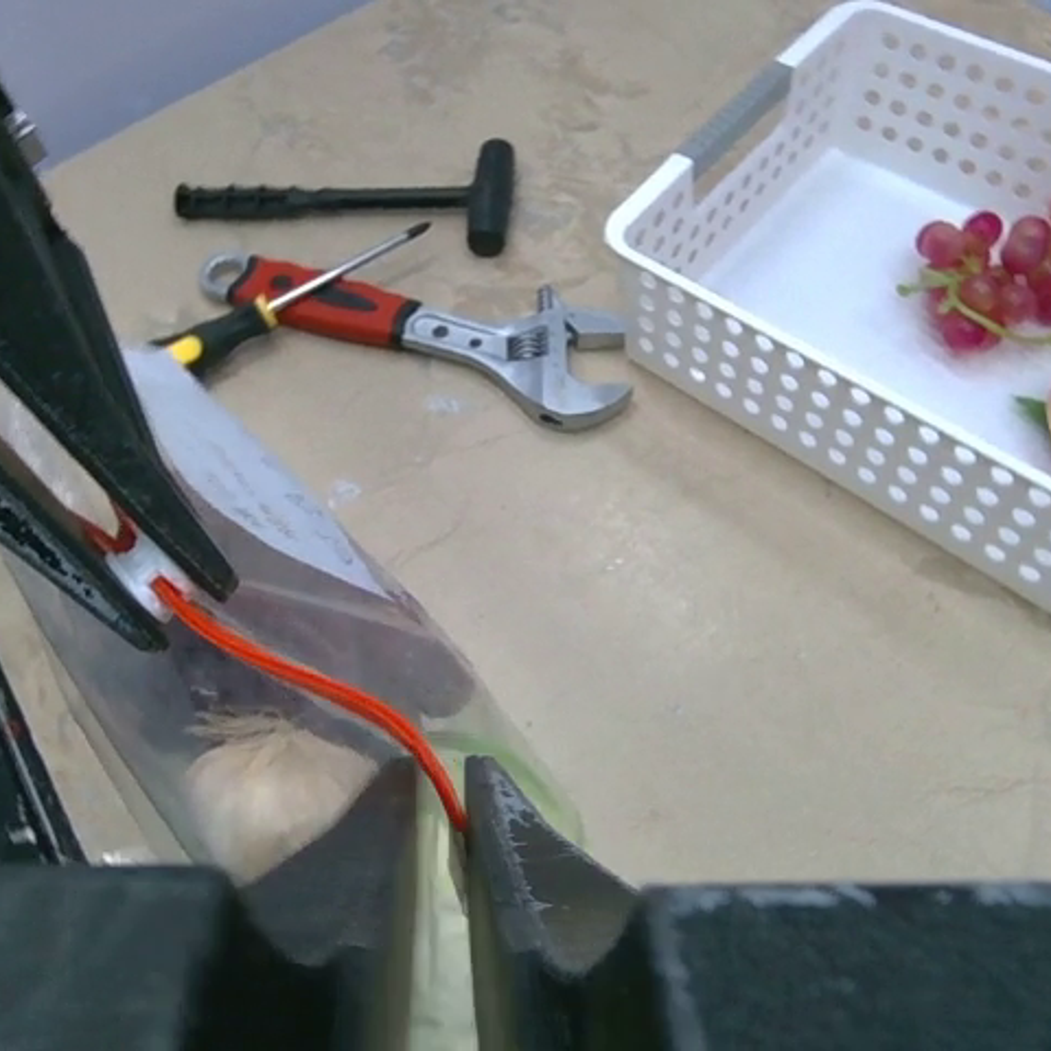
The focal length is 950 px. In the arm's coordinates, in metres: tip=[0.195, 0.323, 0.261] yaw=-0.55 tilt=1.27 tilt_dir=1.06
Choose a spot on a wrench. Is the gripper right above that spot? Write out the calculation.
Wrench: at (522, 349)
Spot straight below the gripper: (527, 963)
Gap right in the picture: about 0.013 m
Gap up in the picture: about 0.283 m
Picture right, in the arm's axes = (cos(yaw), sin(yaw)) = (cos(-0.55), sin(-0.55)) = (0.853, -0.523)
Picture up, in the arm's axes = (-sin(yaw), cos(yaw)) = (0.523, 0.853)
Move = gap right * picture right + gap up * picture up = 0.013 * (0.853, -0.523) + 0.283 * (0.523, 0.853) = (0.159, 0.235) m
New position = tip + move = (0.195, 0.323) + (0.159, 0.235) = (0.354, 0.558) m
Distance to move = sqrt(0.159^2 + 0.235^2) = 0.284 m
Lined up (within 0.02 m)? 0.284 >= 0.02, so no
